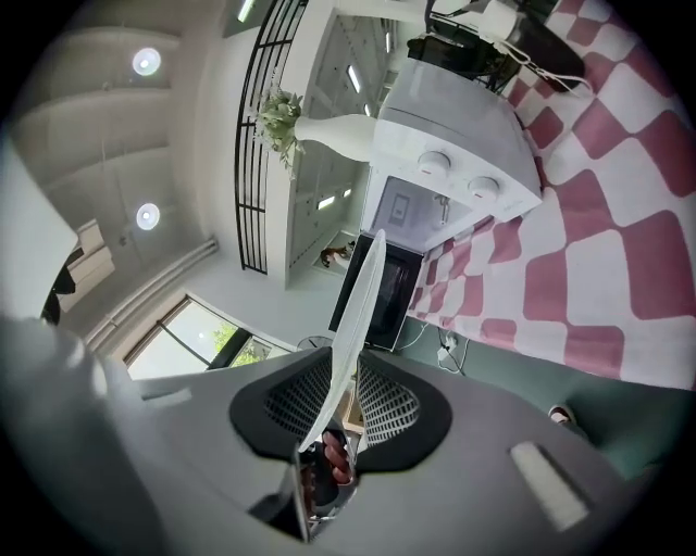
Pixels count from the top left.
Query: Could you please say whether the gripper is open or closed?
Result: The gripper looks mostly closed, with its fingers around something thin.
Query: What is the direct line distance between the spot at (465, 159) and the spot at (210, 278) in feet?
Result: 14.1
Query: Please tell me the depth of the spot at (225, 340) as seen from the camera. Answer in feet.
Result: 8.4
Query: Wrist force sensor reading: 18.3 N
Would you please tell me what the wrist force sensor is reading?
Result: 18.3 N
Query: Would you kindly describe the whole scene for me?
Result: This is a wide fisheye view, turned on its side, of a bright indoor room with round ceiling lights and a window. A white appliance with two knobs stands on a surface with a red and white checked covering. In the foreground, black gripper fingers are around a long, thin, pale object.
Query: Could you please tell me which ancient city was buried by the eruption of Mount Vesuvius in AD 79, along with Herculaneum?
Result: The city was Pompeii.
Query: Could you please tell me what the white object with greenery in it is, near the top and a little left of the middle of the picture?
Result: It is a white vase holding green leaves and pale flowers.
